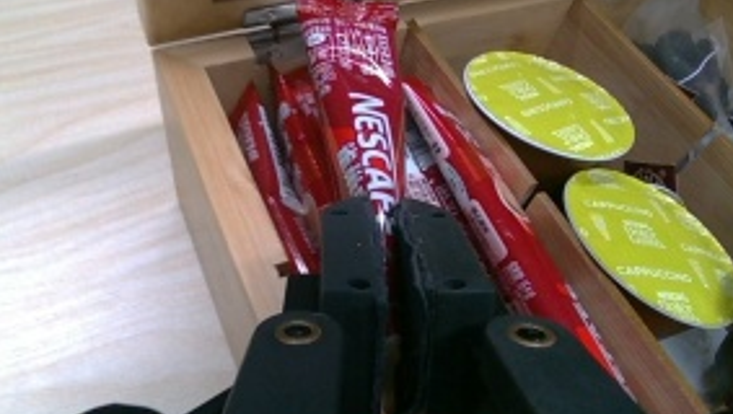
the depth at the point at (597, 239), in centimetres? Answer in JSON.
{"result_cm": 14.2}
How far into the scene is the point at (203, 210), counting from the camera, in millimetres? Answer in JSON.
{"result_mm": 148}
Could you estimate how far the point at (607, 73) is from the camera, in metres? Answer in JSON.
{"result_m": 0.202}
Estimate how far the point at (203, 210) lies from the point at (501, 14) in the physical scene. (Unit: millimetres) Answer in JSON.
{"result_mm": 120}
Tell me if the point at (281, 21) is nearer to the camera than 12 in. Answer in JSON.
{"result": true}
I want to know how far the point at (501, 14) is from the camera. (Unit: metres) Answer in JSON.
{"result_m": 0.194}
